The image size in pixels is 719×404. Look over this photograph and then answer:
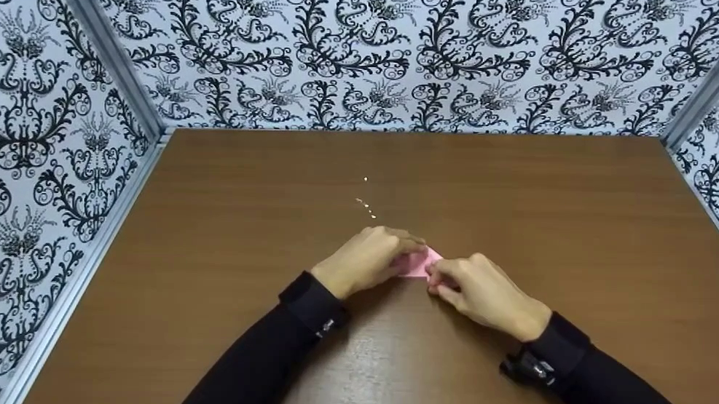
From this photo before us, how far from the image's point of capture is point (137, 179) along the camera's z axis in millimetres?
866

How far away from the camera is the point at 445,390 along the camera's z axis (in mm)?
509

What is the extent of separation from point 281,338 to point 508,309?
0.297m

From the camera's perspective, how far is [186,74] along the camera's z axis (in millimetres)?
818

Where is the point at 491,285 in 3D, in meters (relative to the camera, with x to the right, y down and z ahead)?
(0.176, 0.112, 0.503)

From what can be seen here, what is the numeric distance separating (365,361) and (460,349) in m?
0.139

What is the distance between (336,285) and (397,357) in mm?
142

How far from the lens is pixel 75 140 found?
71.4cm

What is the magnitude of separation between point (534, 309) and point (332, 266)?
272 millimetres

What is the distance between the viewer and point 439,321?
1.915ft

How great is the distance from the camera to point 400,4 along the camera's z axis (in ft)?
2.182

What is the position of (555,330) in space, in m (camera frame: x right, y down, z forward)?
(0.246, 0.161, 0.470)

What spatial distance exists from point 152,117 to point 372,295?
0.673 m

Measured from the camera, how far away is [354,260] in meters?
0.534

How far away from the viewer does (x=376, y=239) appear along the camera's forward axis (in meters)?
0.555

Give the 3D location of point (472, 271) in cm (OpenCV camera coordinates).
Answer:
(15.4, 9.5, 51.6)

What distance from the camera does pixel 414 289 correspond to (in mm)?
622
